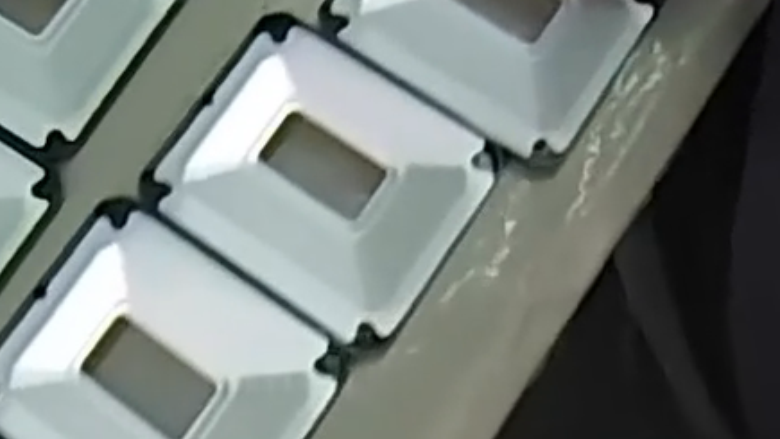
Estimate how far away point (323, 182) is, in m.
0.293
